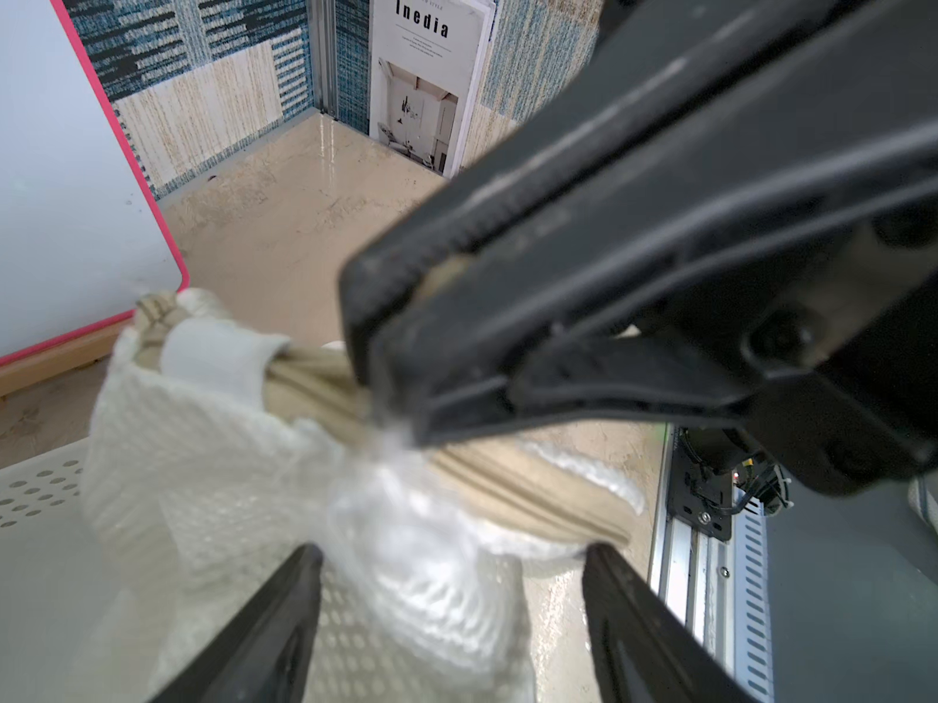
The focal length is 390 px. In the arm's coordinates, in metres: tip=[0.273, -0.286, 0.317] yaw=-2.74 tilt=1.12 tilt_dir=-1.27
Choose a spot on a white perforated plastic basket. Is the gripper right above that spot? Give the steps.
White perforated plastic basket: at (14, 577)
Where the gripper would land: (391, 631)
Gap right in the picture: about -0.278 m
Gap up in the picture: about 0.028 m
Picture right, in the arm's axes = (cos(yaw), sin(yaw)) = (cos(-2.74), sin(-2.74)) = (-0.920, -0.391)
Picture up, in the arm's axes = (-sin(yaw), cos(yaw)) = (0.391, -0.920)
Move = gap right * picture right + gap up * picture up = -0.278 * (-0.920, -0.391) + 0.028 * (0.391, -0.920) = (0.267, 0.083) m
New position = tip + move = (0.273, -0.286) + (0.267, 0.083) = (0.540, -0.203) m
Length of the move = sqrt(0.267^2 + 0.083^2) = 0.280 m
Lined up (within 0.02 m)? 0.280 >= 0.02, so no
